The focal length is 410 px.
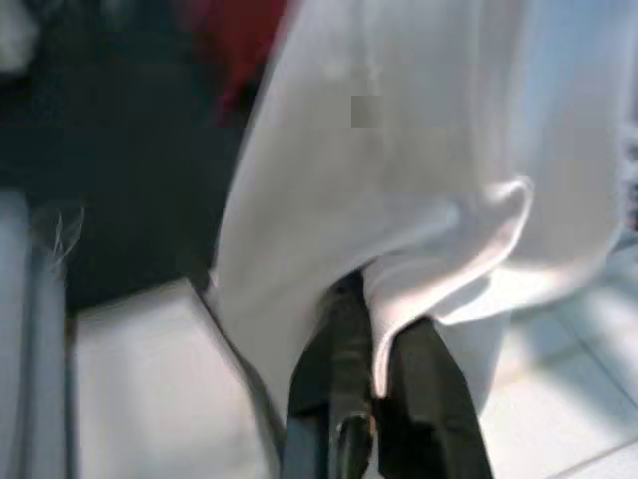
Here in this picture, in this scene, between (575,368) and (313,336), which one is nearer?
(313,336)

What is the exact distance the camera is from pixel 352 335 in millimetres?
69

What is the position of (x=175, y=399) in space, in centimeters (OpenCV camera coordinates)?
(-30.6, 33.9, 84.2)

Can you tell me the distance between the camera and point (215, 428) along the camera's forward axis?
2.657 feet

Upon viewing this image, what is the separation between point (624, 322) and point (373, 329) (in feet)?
3.397

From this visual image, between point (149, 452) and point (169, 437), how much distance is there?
0.047m

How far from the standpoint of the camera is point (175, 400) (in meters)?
0.841

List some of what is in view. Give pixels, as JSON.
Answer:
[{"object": "white cloth", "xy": [399, 181]}]

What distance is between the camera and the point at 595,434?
77.8 centimetres

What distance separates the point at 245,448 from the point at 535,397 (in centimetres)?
58.7

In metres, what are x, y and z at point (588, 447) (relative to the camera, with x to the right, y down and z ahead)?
(0.506, 0.400, 0.769)

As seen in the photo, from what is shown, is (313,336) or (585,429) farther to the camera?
(585,429)

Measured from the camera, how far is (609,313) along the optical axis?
2.889 ft

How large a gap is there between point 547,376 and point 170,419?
0.778 meters

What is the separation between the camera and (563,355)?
2.770ft

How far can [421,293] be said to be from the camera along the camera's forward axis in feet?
0.249

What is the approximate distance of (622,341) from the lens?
0.851 m
